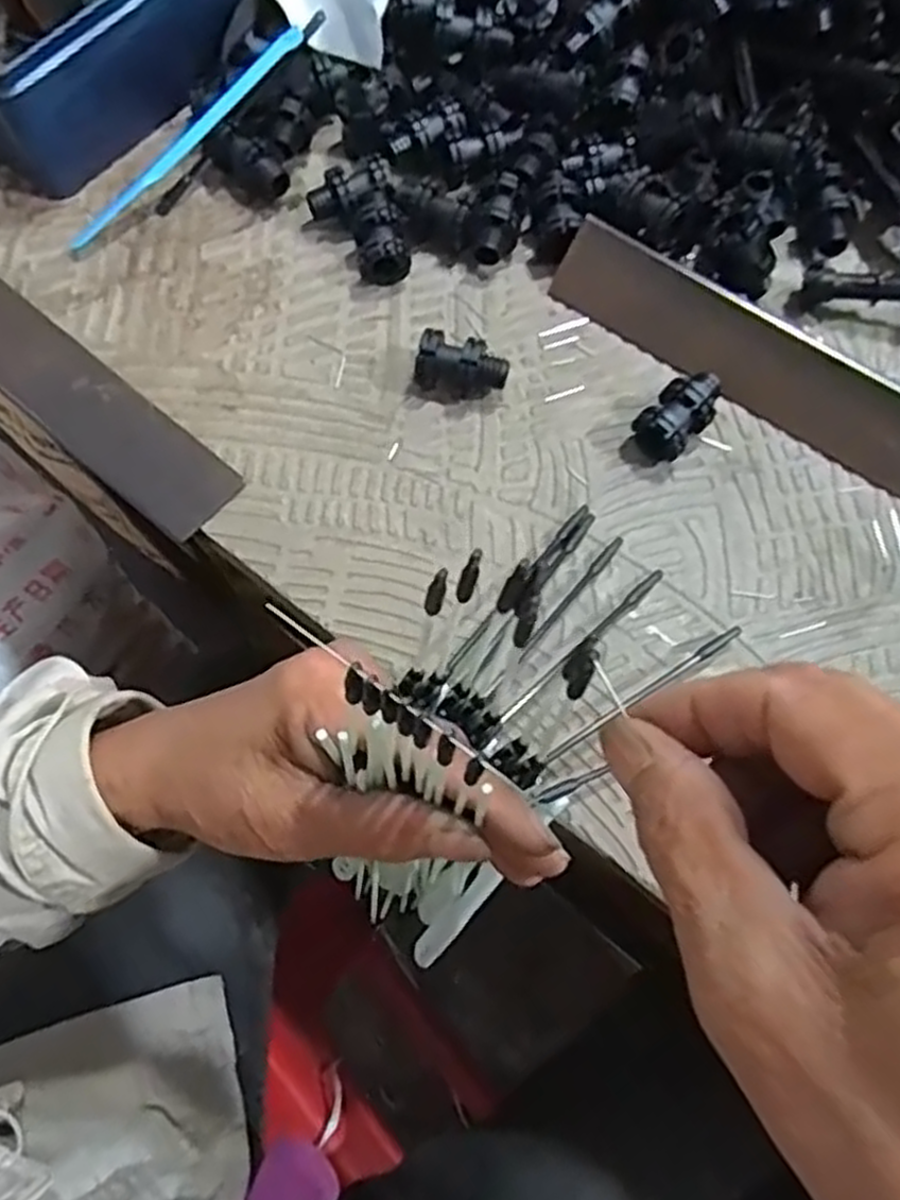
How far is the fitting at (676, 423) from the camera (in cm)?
33.8
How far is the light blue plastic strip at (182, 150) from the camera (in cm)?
37.2
